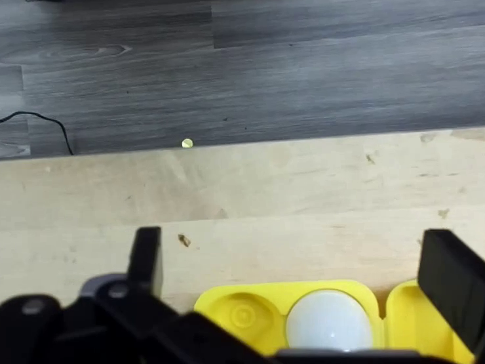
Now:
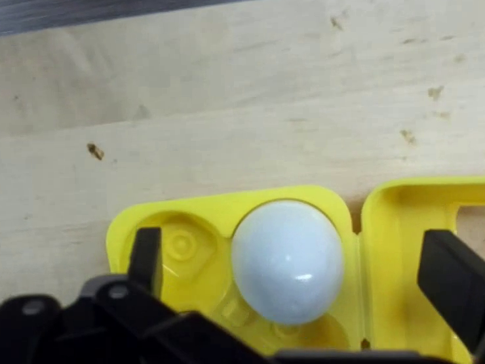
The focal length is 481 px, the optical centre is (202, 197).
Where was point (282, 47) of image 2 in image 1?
[330, 173]
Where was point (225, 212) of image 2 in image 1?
[283, 295]
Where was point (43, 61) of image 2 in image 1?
[152, 173]
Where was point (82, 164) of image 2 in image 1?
[173, 249]
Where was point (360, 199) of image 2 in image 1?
[385, 290]
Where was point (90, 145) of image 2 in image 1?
[180, 235]
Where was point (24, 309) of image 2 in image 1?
on the gripper
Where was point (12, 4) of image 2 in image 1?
[66, 72]
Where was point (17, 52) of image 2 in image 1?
[134, 165]
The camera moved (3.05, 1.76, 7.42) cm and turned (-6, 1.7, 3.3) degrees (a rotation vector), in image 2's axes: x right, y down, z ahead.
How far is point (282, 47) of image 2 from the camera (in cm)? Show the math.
Same point in image 1: (330, 173)
Lens distortion: small
With the camera's turn undone = (330, 173) rotated by (6, -1.7, -3.3) degrees = (313, 115)
Shift in y = 115 - 47 = 68 px
Pixels from centre = 115 - 197 = -82 px
Depth = (focal length · move down - pixels from centre · move ahead) / shift = (481 · 1.76 - (-82) · 7.42) / 68 = (846.56 - (-608.44)) / 68 = 1455 / 68 = 21.4 cm
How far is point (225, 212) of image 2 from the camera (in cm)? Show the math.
Same point in image 1: (283, 295)
Lens distortion: small
With the camera's turn undone = (283, 295) rotated by (6, -1.7, -3.3) degrees = (271, 239)
Shift in x = 271 - 225 = 46 px
Pixels from centre = 271 - 202 = 69 px
Depth = (focal length · move right - pixels from centre · move ahead) / shift = (481 · 3.05 - 69 · 7.42) / 46 = (1467.05 - 511.98) / 46 = 955.07 / 46 = 20.8 cm
